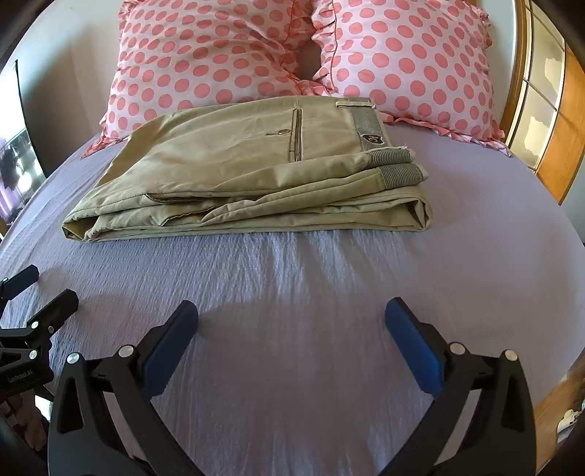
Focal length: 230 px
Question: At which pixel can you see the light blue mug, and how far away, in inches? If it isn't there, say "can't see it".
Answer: can't see it

Question: Locate a striped grey waistband with one point. If it isn't there, say "can't see it".
Answer: (368, 126)

Question: Where in the image can you see the lilac textured bedspread? If it isn't there, say "can't see it".
Answer: (311, 293)

Question: In terms of distance from the camera, does point (242, 208) exceed point (423, 156)?
Answer: Nope.

Question: In the actual world, point (328, 290) is how far from point (480, 269)?
Answer: 4.9 inches.

